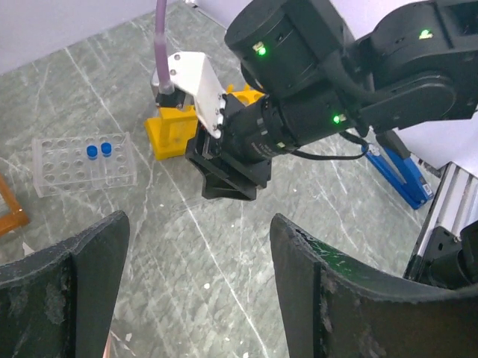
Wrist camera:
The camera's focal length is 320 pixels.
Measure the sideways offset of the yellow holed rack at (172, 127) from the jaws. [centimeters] 5.6 centimeters to the left
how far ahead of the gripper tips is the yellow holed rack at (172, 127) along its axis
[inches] 11.1 inches
